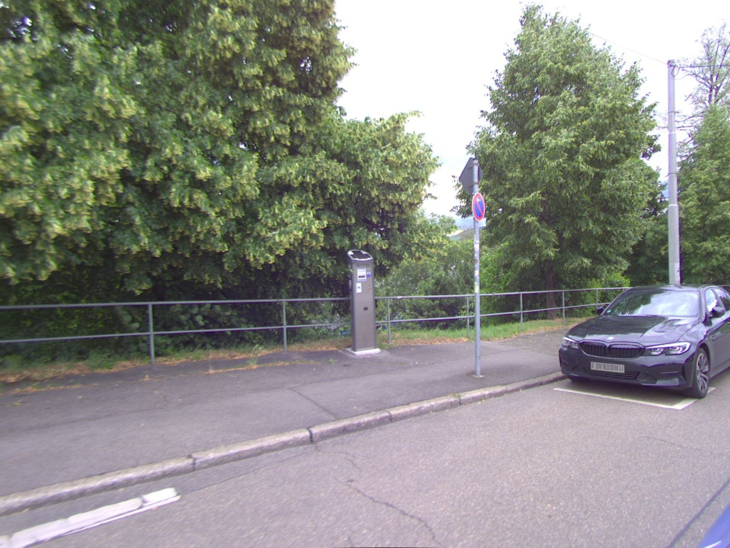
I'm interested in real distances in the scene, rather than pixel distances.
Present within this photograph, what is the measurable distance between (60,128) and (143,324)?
3.70m

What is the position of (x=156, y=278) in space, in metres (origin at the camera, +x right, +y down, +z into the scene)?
(-3.67, 0.08, 8.20)

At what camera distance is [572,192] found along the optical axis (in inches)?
435

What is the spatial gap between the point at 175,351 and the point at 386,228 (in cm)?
430

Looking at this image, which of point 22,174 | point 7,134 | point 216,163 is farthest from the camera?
point 216,163

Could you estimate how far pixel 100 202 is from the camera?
6.38 metres

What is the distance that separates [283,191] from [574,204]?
7.72 m

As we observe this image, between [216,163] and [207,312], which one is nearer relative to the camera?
[216,163]

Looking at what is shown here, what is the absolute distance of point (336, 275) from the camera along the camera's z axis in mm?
8363

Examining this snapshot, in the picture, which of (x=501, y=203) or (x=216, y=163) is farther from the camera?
(x=501, y=203)

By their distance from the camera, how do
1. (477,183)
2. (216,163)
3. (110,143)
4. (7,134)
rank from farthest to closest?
(477,183) → (216,163) → (110,143) → (7,134)

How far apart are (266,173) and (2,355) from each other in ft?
16.1

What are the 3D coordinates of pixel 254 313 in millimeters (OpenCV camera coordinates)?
(-2225, 758, 9289)

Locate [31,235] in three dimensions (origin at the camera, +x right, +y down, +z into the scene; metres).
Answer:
(-3.75, -0.42, 5.31)

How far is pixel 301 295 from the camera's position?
8.68 meters

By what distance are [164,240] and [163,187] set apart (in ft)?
2.43

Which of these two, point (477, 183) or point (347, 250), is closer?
point (347, 250)

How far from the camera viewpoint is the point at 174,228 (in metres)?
6.91

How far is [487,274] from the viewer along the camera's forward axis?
57.5 feet

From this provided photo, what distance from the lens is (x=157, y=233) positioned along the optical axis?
6832 mm

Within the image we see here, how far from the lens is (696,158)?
2225 cm

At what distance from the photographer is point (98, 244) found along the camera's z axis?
6.44 metres

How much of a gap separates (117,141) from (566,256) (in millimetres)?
10628
